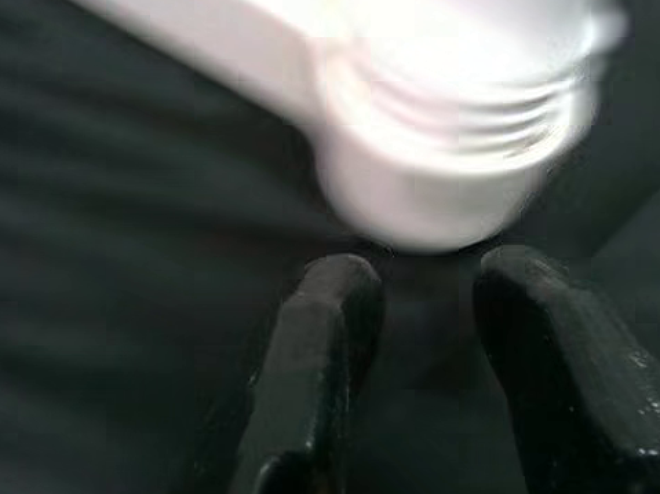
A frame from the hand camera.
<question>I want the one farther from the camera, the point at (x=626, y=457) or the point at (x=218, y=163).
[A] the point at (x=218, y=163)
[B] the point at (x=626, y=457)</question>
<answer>A</answer>
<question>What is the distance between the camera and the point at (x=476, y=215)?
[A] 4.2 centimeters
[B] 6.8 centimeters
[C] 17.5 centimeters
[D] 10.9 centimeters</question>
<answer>D</answer>
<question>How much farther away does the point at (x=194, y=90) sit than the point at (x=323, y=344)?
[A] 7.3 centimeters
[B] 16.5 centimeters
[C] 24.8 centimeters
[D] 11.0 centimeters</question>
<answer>A</answer>
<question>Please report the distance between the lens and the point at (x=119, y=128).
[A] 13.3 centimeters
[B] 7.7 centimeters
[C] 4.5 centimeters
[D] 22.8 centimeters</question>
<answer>A</answer>
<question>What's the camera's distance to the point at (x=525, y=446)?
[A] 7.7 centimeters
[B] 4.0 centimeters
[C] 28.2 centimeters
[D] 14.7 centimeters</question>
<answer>A</answer>
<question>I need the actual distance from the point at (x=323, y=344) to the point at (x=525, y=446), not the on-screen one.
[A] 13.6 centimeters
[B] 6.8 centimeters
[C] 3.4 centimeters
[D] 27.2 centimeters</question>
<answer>C</answer>
